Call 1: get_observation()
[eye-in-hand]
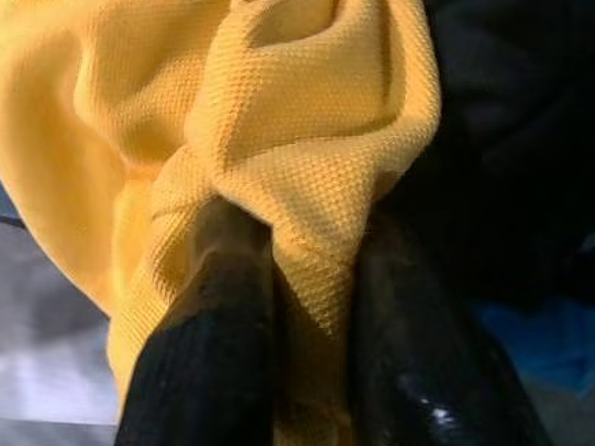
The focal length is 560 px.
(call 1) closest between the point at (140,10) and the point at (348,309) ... the point at (348,309)
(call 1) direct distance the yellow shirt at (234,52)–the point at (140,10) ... 0.03 m
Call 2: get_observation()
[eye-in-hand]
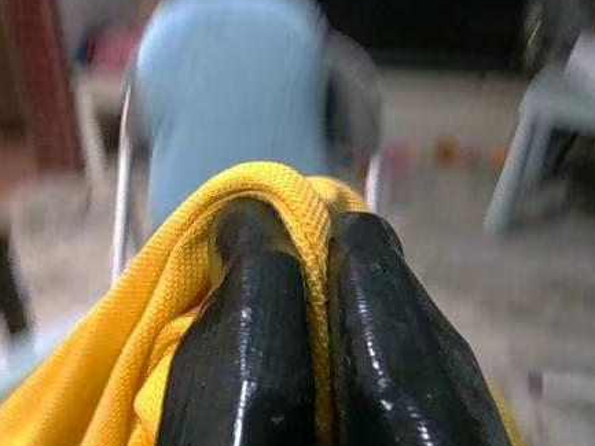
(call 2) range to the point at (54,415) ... 0.11 m
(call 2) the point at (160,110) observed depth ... 0.87 m
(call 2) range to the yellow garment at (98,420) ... 0.10 m
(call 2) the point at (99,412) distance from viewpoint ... 0.10 m
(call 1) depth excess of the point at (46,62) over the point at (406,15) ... 0.02 m
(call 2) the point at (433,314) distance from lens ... 0.07 m
